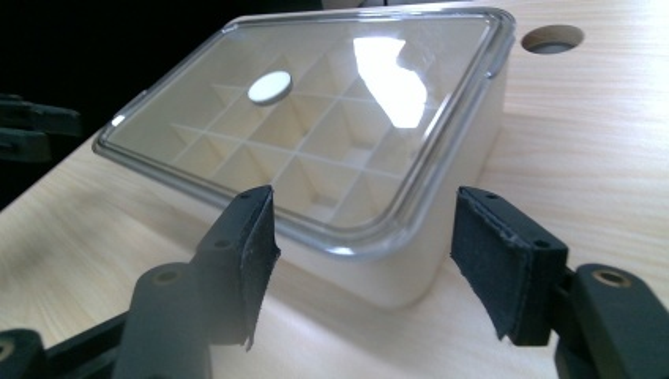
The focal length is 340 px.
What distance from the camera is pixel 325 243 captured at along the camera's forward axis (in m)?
0.154

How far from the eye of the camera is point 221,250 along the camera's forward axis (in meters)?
0.073

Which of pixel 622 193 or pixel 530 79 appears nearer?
pixel 622 193

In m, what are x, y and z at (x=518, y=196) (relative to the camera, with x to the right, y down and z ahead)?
(0.122, 0.004, 0.225)

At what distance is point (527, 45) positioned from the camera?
1.102ft

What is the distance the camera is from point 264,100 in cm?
24.6

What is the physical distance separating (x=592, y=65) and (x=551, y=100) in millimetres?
51

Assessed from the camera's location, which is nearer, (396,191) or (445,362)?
(396,191)

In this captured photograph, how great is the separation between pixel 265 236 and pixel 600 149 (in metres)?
0.242

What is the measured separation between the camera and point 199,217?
0.979 feet

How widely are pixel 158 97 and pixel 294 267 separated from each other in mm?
219

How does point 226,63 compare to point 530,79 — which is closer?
point 530,79

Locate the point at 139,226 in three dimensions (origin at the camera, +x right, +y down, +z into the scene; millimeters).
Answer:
(-190, 36, 335)

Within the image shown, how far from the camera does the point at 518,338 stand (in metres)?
0.067

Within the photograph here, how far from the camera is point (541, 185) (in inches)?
8.84

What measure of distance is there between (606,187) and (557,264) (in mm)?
193

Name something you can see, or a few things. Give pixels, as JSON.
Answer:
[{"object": "lid", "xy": [316, 119]}]

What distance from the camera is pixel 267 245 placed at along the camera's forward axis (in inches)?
3.72
